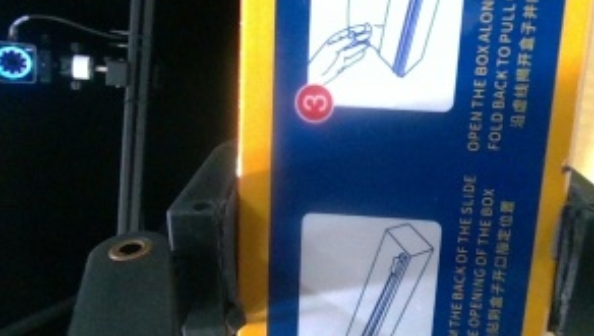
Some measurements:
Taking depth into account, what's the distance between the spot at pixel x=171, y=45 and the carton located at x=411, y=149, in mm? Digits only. 883
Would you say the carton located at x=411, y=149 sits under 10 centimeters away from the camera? Yes
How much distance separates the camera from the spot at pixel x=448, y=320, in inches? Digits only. 3.3
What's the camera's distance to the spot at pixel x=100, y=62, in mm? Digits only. 884
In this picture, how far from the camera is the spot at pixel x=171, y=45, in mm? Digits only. 885
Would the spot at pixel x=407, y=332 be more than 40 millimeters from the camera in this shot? Yes
